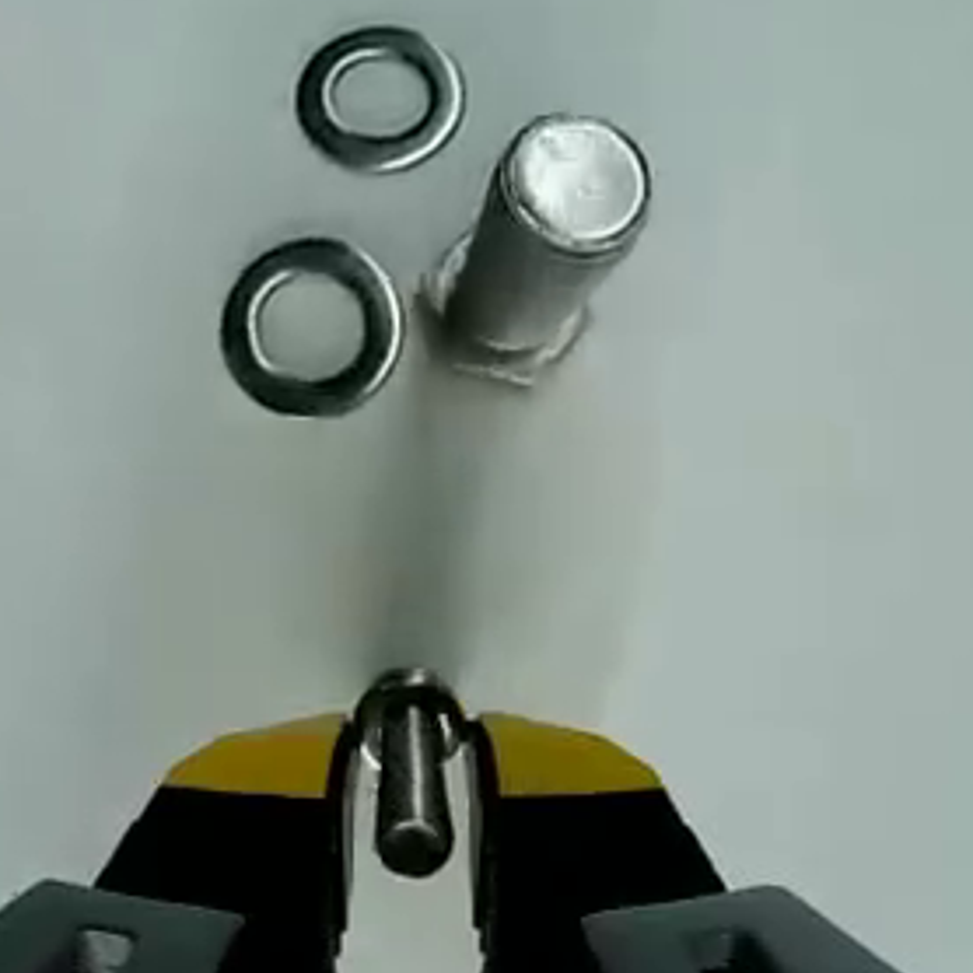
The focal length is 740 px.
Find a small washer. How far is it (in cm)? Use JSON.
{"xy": [330, 260], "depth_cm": 14.8}
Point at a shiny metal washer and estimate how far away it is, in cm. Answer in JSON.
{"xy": [414, 145], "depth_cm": 15.1}
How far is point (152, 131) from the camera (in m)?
0.15
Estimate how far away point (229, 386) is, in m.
0.15
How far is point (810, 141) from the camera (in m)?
0.15
